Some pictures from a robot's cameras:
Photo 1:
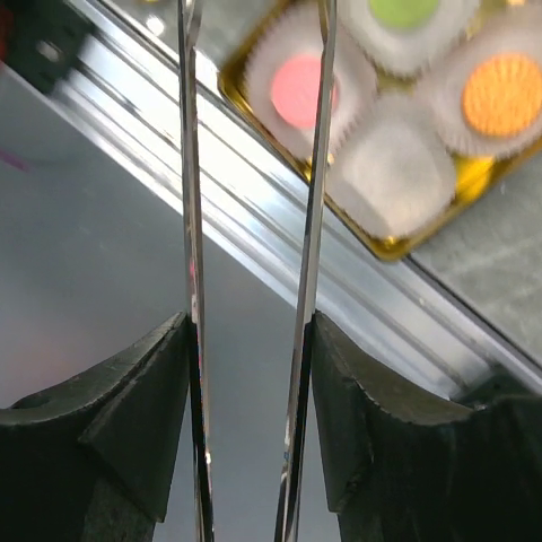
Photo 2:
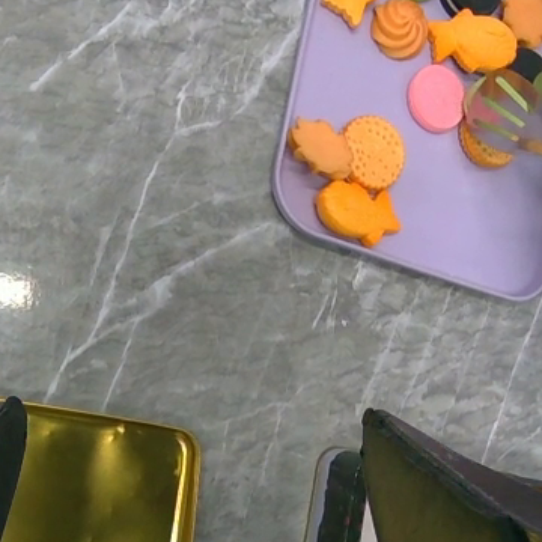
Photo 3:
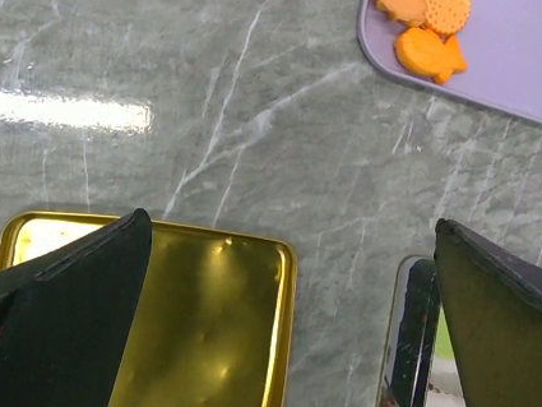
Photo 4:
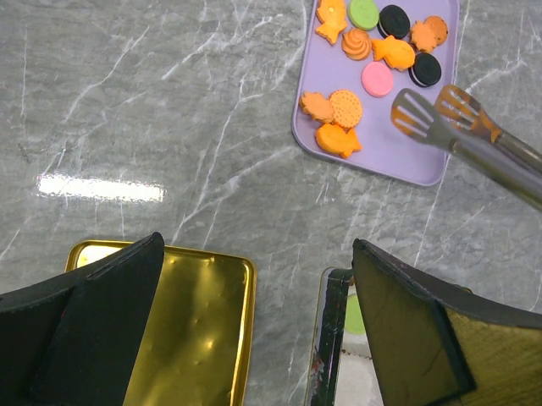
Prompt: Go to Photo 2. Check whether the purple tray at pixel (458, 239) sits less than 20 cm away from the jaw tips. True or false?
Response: false

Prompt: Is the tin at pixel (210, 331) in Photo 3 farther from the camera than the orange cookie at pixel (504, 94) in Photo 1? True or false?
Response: true

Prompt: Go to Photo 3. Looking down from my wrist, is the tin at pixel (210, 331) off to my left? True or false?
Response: true

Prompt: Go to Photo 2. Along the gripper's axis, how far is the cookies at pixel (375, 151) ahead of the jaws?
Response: 25.5 cm

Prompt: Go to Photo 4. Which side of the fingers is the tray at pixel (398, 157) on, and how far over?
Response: right by 17.0 cm

